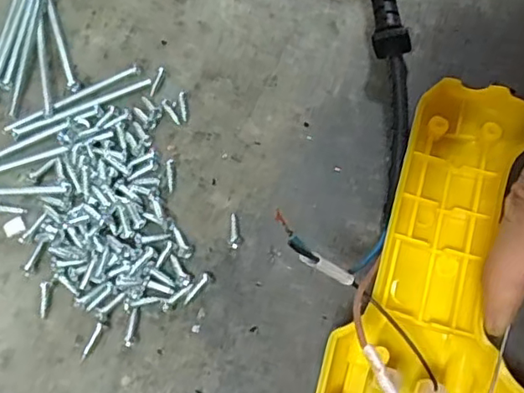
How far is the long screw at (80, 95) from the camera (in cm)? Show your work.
Edge pixels: (5, 131), (138, 69)
Actual size ~ 6.5 cm
Apparent size = sqrt((138 - 5)**2 + (131 - 69)**2) = 147 px
Focal length ~ 580 px
Distance from the camera = focal length * actual size / apparent size = 580 * 6.5 / 147 = 25.6 cm
